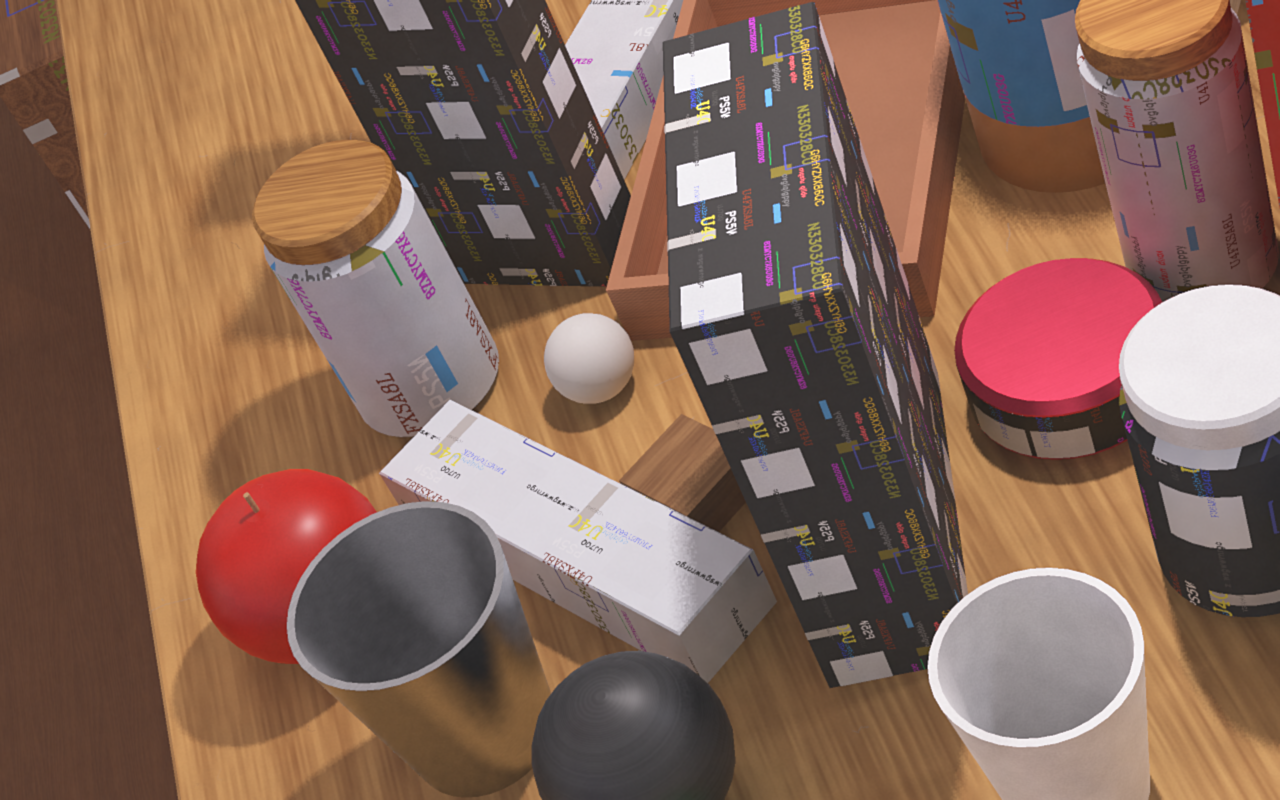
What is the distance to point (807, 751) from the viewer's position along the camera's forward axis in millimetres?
859

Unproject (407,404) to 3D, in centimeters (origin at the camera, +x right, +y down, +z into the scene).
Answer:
(-10.3, 0.2, 101.7)

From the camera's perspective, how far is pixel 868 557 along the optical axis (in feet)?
2.68

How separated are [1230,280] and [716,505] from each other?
8.89 inches

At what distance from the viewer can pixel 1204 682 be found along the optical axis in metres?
0.82

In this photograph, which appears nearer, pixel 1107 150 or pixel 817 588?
pixel 817 588

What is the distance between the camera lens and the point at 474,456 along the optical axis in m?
0.97

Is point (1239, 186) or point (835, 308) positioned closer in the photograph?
point (835, 308)

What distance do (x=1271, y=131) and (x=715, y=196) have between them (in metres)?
0.19

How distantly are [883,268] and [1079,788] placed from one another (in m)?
0.21

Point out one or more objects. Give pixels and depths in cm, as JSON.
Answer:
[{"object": "jar", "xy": [1178, 141], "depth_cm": 86.4}, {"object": "cup", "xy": [410, 620], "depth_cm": 90.7}]

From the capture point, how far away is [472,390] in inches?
40.47

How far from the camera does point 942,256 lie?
1009 mm

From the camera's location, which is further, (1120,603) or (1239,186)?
(1239,186)

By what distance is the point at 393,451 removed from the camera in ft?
3.41

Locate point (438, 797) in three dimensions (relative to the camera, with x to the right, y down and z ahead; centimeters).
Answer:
(-7.9, 15.6, 90.0)

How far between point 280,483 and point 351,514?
0.03 m

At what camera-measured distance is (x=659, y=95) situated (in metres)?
1.09
